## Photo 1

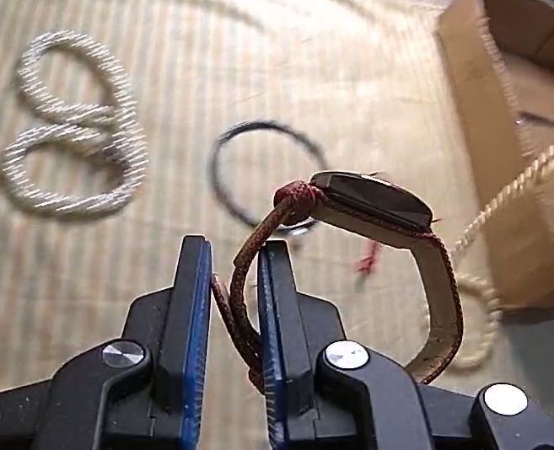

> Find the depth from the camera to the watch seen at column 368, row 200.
12.2 centimeters
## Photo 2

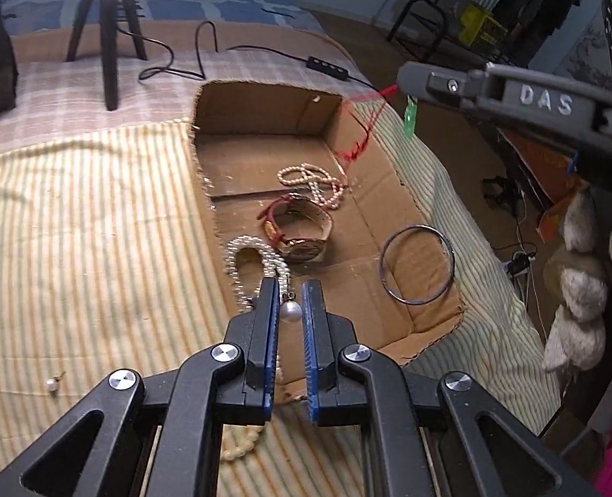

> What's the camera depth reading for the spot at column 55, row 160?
22.5 centimeters
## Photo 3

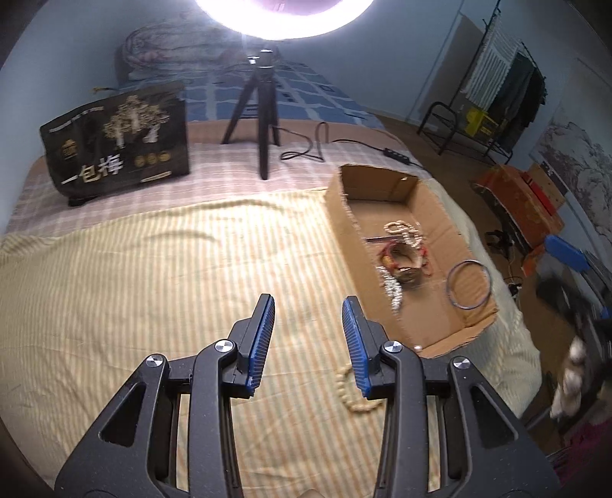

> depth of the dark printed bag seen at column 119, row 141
22.4 centimeters
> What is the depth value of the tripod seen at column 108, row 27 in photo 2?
23.3 centimeters
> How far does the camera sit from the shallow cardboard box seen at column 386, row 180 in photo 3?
35.1 centimeters
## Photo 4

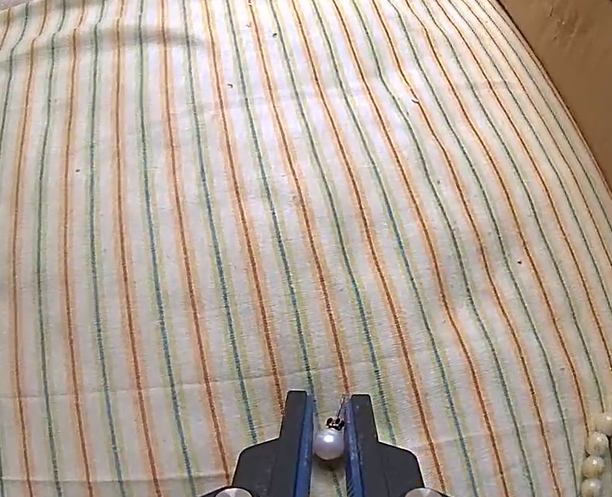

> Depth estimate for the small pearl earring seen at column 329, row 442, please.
11.5 centimeters
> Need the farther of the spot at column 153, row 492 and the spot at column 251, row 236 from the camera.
the spot at column 251, row 236
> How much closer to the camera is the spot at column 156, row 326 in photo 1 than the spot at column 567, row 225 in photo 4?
6.3 centimeters
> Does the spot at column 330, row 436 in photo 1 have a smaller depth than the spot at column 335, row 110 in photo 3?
yes
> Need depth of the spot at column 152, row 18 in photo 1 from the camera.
30.4 centimeters
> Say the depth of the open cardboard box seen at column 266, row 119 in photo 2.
31.9 centimeters
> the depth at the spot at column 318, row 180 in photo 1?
12.6 centimeters
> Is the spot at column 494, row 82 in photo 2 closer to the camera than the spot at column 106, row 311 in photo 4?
yes
